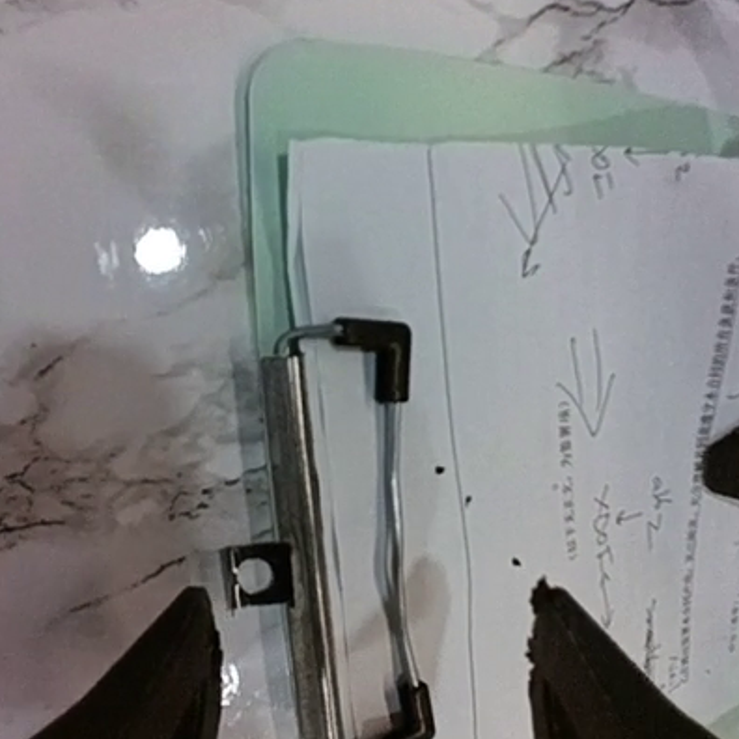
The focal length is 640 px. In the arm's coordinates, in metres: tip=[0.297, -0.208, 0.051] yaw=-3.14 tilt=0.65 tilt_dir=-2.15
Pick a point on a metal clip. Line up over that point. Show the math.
Metal clip: pixel (394, 489)
Going straight down, the gripper lands at: (325, 575)
Offset right in the image ~ 0.016 m
Offset up in the image ~ 0.016 m
Image right, in the arm's axes = (cos(yaw), sin(yaw)) = (cos(-3.14), sin(-3.14)) = (-1.000, -0.002)
Image up, in the arm's axes = (-sin(yaw), cos(yaw)) = (0.002, -1.000)
Move = offset right * image right + offset up * image up = 0.016 * (-1.000, -0.002) + 0.016 * (0.002, -1.000) = (-0.016, -0.016) m
New position = tip + move = (0.297, -0.208) + (-0.016, -0.016) = (0.281, -0.224) m
Distance to move = sqrt((-0.016)**2 + (-0.016)**2) = 0.023 m
Lined up already (within 0.02 m)? 0.023 >= 0.02, so no
